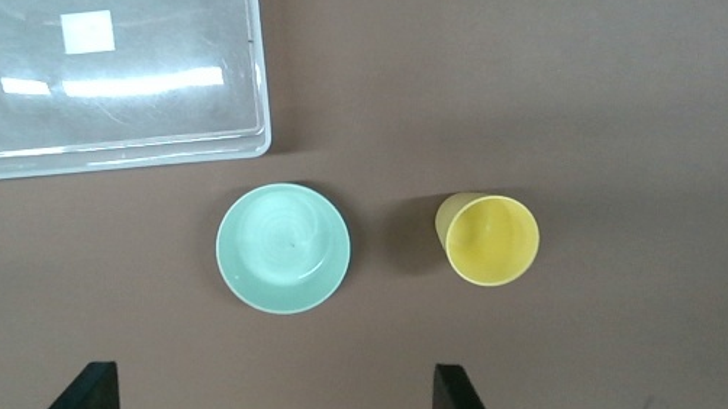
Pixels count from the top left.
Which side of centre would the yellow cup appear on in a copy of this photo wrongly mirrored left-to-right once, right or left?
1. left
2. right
1
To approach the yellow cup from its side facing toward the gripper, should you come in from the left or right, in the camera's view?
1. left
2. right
1
